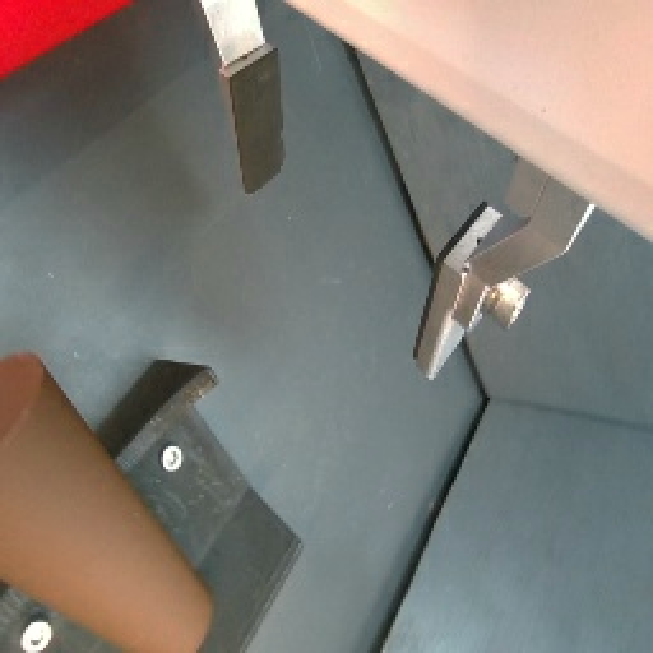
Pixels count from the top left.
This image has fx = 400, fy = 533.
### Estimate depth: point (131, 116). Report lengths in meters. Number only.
0.205

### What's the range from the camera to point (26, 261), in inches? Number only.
7.0

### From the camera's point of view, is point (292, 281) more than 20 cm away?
Yep.

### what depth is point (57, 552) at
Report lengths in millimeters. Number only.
105

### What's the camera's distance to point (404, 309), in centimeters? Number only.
32.4

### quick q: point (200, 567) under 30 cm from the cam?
Yep.

